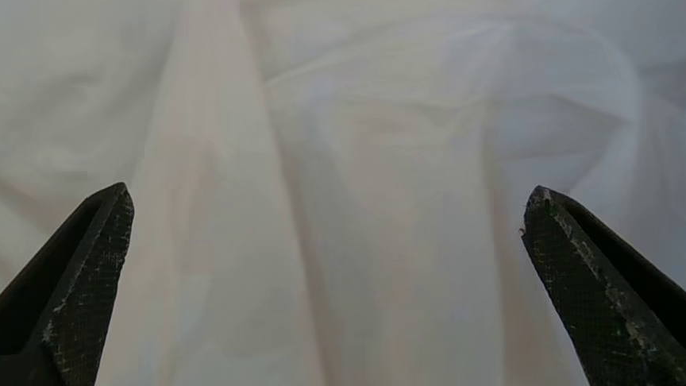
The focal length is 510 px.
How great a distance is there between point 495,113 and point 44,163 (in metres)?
0.202

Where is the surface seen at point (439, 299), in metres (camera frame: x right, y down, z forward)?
(0.034, 0.038, 0.186)

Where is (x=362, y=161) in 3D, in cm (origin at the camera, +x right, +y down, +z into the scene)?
(0.7, -1.1, 19.1)

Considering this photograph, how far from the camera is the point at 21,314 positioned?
7.9cm

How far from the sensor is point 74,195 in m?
0.235

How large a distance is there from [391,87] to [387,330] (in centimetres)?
9.3

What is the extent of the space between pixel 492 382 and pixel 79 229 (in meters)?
0.144

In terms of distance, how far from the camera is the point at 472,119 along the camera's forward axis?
0.206 meters

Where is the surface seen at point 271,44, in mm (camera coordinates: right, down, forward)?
(-30, -62, 214)

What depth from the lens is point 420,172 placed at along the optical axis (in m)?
0.196

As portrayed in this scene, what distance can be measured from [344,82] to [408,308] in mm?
89

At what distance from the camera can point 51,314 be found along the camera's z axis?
0.076 meters

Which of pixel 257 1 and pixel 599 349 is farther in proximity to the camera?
pixel 257 1

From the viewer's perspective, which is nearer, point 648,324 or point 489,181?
point 648,324

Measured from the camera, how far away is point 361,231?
0.619ft

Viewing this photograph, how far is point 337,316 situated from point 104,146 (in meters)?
0.132

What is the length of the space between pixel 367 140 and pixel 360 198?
0.023m

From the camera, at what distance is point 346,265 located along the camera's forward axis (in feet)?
0.624

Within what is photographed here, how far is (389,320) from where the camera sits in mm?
186

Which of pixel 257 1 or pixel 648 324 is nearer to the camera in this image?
pixel 648 324

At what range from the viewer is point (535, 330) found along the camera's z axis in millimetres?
187
